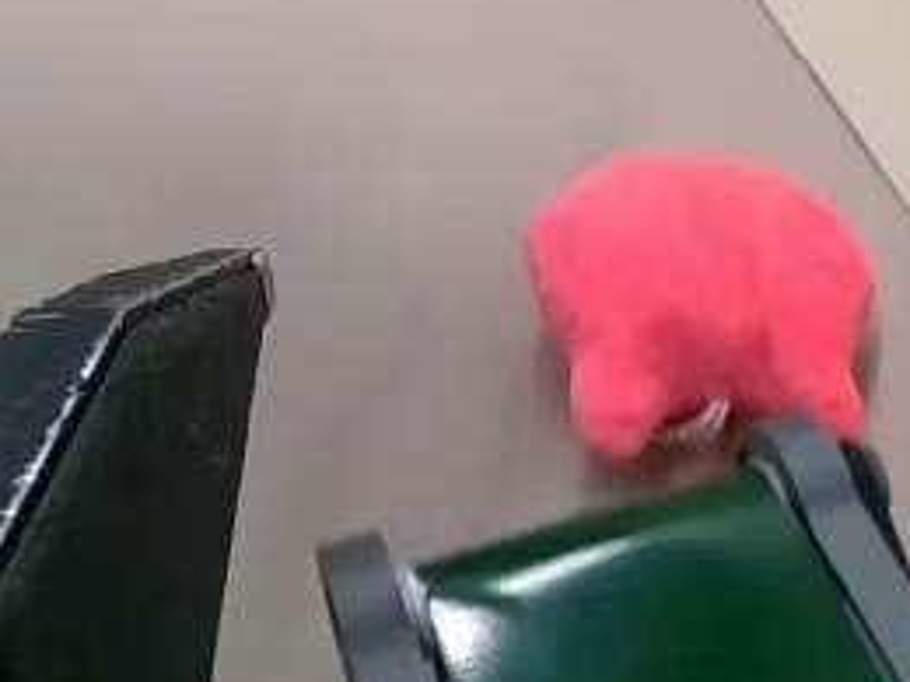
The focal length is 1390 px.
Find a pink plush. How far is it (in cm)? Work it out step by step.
Location: (701, 281)
Opposite edges: (545, 313), (873, 283)
Size in pixels = √((873 − 545)² + (313 − 283)²) = 329 px
Actual size ≈ 9.0 cm
Distance = focal length × actual size ÷ size in pixels = 1390 × 9.0 ÷ 329 = 38.0 cm
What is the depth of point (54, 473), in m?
0.066
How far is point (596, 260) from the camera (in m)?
0.362
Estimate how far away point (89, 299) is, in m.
0.081
